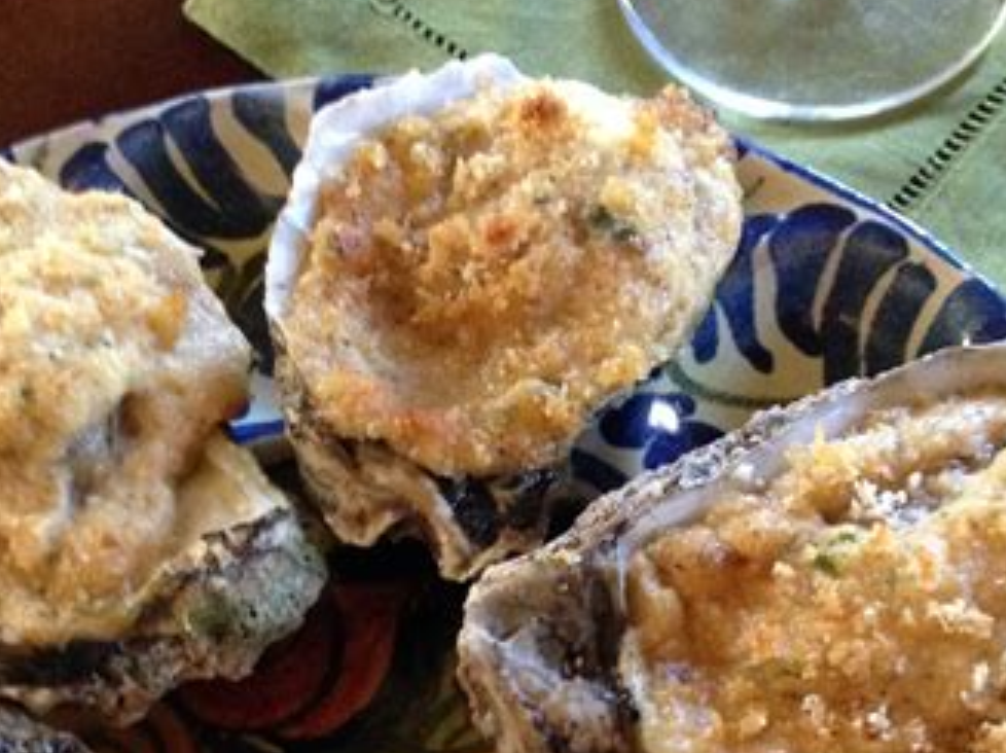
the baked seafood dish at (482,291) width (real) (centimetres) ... 6.0
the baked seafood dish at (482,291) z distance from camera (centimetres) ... 46.4
